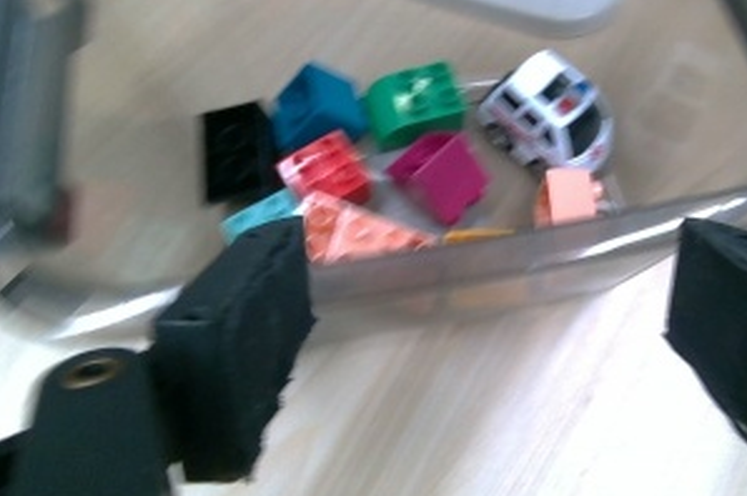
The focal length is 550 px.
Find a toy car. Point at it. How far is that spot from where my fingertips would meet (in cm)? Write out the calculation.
Where the fingertips would meet: at (492, 262), depth ≈ 11.4 cm
Toy car: at (547, 121), depth ≈ 25.0 cm
Forward = object depth - fingertip depth = 25.0 - 11.4 = 13.6 cm
Right of the fingertips ≈ 3.7 cm
Down from the fingertips ≈ -5.5 cm
Total distance = √(forward² + right² + down²) = √(13.6² + 3.7² + (-5.5)²) = 15.1 cm
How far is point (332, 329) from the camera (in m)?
0.248
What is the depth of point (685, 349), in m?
0.095
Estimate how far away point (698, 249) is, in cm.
9.1
